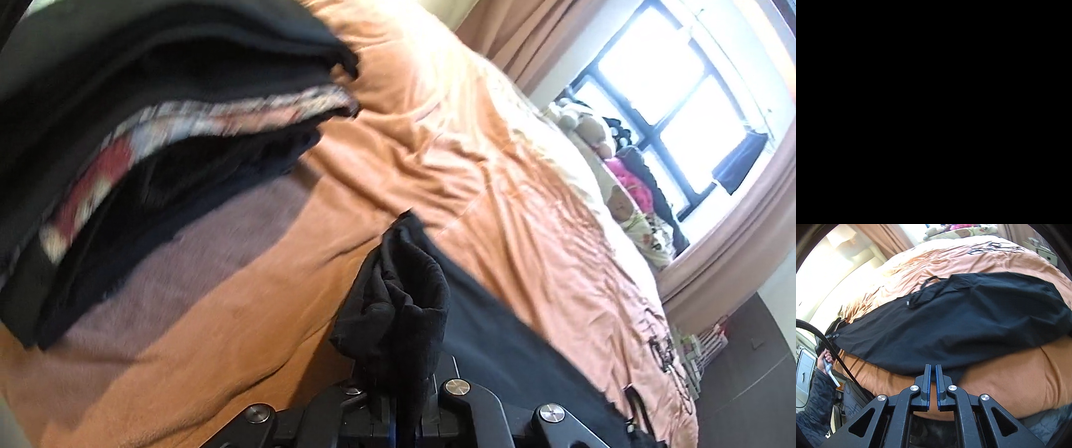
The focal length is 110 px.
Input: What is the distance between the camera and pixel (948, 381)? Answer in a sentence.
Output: The estimated depth of pixel (948, 381) from the camera is 3.6 inches.
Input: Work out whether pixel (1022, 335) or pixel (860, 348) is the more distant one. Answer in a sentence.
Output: Out of pixel (1022, 335) and pixel (860, 348), the one further from the camera is pixel (860, 348).
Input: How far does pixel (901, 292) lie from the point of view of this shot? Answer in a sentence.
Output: In camera coordinates, pixel (901, 292) has a depth of 20.1 inches.
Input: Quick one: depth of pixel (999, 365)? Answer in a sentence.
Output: In this image, the depth of pixel (999, 365) is roughly 6.5 inches.
